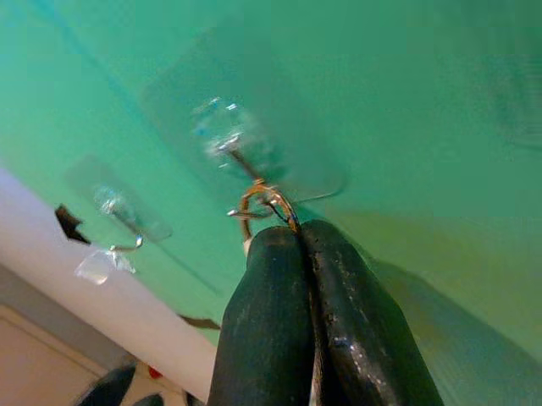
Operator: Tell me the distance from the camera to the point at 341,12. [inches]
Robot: roughly 2.6 inches
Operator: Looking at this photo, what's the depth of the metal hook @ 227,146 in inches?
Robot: roughly 4.2 inches
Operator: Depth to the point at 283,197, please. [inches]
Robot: roughly 4.3 inches
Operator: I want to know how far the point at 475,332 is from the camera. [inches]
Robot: roughly 4.5 inches
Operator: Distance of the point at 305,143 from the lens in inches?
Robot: roughly 3.7 inches
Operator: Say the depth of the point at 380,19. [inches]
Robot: roughly 2.5 inches
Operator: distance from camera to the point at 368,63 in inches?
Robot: roughly 2.8 inches
